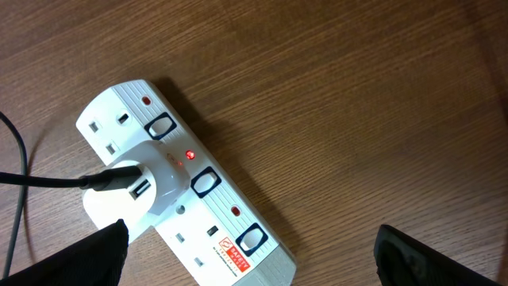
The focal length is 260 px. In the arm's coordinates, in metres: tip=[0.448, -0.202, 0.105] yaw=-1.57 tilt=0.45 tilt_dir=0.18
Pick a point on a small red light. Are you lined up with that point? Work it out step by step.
Small red light: at (235, 210)
Going straight down, the gripper lands at: (264, 186)
Gap right in the image: about -0.021 m
Gap up in the image: about -0.015 m
Image right, in the arm's axes = (cos(yaw), sin(yaw)) = (cos(-1.57), sin(-1.57)) = (0.001, -1.000)
Image up, in the arm's axes = (-sin(yaw), cos(yaw)) = (1.000, 0.001)
Move = gap right * image right + gap up * image up = -0.021 * (0.001, -1.000) + (-0.015) * (1.000, 0.001) = (-0.015, 0.021) m
New position = tip + move = (0.448, -0.202) + (-0.015, 0.021) = (0.433, -0.181) m
Distance to move = sqrt((-0.015)^2 + 0.021^2) = 0.026 m
Lined up (within 0.02 m)? 0.026 >= 0.02, so no
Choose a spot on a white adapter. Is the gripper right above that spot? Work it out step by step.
White adapter: at (184, 199)
Going straight down, the gripper lands at: (264, 186)
Gap right in the image: about -0.058 m
Gap up in the image: about -0.007 m
Image right, in the arm's axes = (cos(yaw), sin(yaw)) = (cos(-1.57), sin(-1.57)) = (0.001, -1.000)
Image up, in the arm's axes = (-sin(yaw), cos(yaw)) = (1.000, 0.001)
Move = gap right * image right + gap up * image up = -0.058 * (0.001, -1.000) + (-0.007) * (1.000, 0.001) = (-0.007, 0.058) m
New position = tip + move = (0.448, -0.202) + (-0.007, 0.058) = (0.441, -0.144) m
Distance to move = sqrt((-0.007)^2 + 0.058^2) = 0.058 m
Lined up (within 0.02 m)? 0.058 >= 0.02, so no
